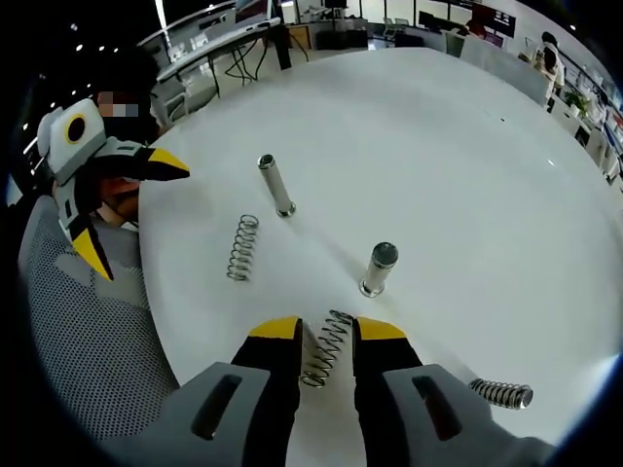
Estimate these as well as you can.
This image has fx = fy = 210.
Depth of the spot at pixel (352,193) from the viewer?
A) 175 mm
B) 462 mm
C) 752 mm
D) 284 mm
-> A
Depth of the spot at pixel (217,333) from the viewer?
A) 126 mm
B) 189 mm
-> A
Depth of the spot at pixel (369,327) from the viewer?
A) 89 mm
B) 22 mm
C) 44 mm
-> A
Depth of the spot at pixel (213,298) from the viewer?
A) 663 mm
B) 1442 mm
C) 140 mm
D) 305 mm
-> C
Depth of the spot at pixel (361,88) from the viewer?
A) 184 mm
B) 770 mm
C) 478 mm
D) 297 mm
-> D
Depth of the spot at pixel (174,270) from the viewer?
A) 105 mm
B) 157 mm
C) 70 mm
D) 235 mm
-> B
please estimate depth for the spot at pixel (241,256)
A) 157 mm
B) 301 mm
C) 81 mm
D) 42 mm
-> A
